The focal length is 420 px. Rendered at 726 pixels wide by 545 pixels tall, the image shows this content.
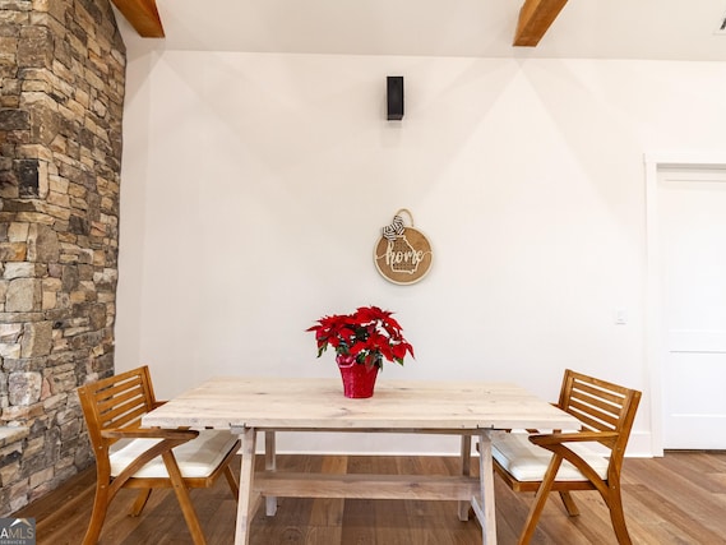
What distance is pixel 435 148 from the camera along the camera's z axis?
322 cm

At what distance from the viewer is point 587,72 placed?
325 cm

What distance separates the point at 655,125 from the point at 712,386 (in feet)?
6.71

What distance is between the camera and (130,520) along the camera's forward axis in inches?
85.7

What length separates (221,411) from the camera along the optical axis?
1.72m

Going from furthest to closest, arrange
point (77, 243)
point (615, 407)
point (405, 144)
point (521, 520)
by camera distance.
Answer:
point (405, 144), point (77, 243), point (521, 520), point (615, 407)

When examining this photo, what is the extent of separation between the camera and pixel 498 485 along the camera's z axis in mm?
2617

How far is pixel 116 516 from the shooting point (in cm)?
221

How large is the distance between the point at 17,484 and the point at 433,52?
380 centimetres

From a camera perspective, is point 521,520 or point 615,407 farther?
point 521,520

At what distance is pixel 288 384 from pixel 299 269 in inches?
45.8

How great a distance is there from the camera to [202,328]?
10.3 ft

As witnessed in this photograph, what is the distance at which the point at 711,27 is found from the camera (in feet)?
10.0

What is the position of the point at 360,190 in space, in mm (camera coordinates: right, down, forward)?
(-20, -621, 3193)

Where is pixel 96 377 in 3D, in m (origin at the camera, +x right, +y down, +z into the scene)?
(-1.84, 0.72, 2.89)

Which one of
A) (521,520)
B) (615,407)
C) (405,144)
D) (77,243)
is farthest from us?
(405,144)

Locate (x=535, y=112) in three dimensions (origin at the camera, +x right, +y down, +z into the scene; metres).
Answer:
(1.33, -1.23, 3.24)

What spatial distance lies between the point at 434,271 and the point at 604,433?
5.42 ft

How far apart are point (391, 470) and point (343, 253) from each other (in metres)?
1.55

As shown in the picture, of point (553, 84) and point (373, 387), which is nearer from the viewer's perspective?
point (373, 387)

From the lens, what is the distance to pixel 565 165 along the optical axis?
10.6 feet

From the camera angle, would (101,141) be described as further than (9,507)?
Yes

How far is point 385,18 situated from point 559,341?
270cm
